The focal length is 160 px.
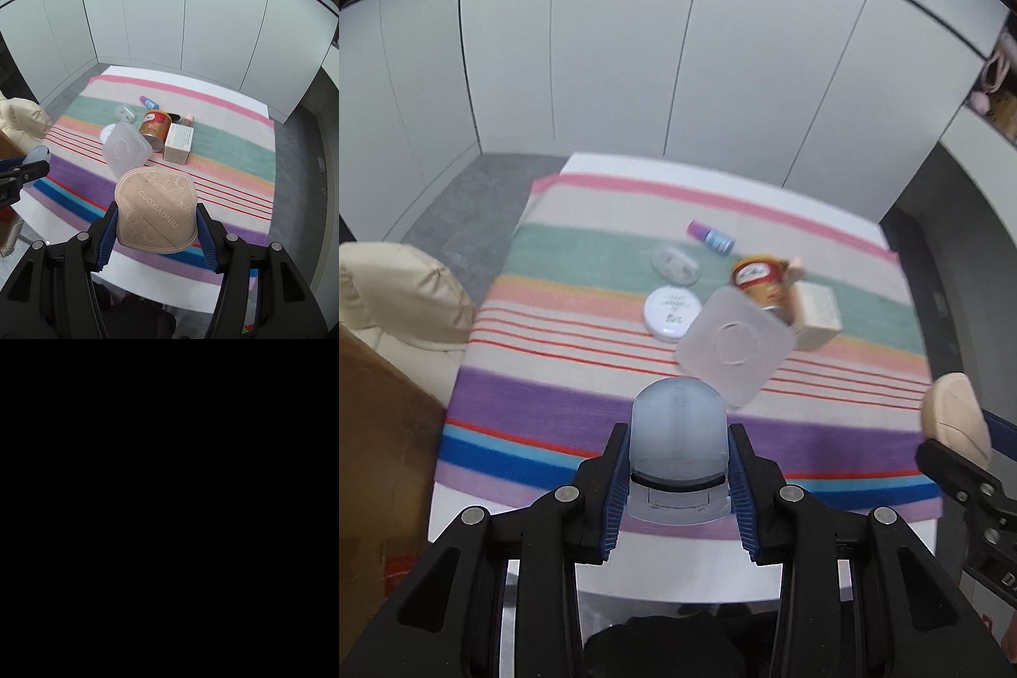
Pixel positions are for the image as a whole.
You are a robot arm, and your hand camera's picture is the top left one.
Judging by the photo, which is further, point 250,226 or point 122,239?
point 250,226

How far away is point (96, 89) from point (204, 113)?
31.4 cm

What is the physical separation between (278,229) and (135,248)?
0.896 m

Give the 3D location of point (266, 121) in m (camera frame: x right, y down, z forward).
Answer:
(0.273, -0.130, 0.371)

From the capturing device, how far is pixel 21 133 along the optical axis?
14.63 inches

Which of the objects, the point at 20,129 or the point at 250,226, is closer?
the point at 250,226

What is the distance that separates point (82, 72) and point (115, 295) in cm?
173.7

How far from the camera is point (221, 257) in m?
0.067

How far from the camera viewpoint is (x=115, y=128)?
0.262 meters

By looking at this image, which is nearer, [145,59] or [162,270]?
[162,270]

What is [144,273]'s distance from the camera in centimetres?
21.9

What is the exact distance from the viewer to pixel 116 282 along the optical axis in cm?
20.7

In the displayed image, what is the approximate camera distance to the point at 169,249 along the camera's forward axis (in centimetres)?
10.2

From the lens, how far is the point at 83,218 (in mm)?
249

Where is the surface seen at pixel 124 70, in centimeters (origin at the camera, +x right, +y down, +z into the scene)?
(-14.0, -32.6, 43.9)

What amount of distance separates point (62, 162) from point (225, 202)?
0.341 meters

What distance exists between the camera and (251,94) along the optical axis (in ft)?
3.142
